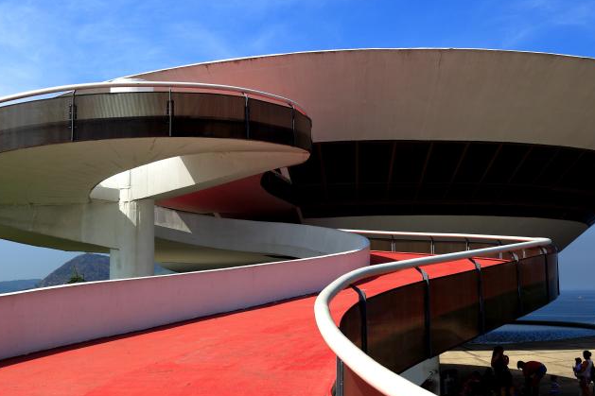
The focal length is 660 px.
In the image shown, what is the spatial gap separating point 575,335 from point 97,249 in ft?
90.1

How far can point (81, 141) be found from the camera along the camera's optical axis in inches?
652

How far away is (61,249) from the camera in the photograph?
103 feet

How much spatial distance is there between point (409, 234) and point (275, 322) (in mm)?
13083

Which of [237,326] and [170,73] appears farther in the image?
[170,73]

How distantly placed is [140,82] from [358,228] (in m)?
17.8

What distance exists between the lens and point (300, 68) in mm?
26056

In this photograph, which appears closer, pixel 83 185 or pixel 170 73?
pixel 83 185

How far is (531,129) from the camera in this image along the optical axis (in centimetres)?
2830

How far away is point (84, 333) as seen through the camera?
9925 mm

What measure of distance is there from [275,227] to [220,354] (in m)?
17.9

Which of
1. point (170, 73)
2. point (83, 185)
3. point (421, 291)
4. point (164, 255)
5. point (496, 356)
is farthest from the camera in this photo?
point (164, 255)

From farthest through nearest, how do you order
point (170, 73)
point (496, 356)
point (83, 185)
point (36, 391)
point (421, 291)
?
point (170, 73)
point (83, 185)
point (496, 356)
point (421, 291)
point (36, 391)

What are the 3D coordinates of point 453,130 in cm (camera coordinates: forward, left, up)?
(2822, -665, 286)

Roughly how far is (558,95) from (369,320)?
75.5 feet

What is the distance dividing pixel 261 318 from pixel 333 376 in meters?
4.34

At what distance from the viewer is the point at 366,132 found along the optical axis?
92.5 feet

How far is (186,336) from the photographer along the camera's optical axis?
962 centimetres

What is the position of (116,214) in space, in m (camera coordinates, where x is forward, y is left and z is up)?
(22.82, 6.19, -0.55)

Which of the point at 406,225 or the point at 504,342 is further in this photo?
the point at 504,342

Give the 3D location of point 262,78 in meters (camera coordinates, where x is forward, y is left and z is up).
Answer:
(26.82, 1.41, 4.80)

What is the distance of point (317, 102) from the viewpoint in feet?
89.3

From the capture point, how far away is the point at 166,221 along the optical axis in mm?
29454
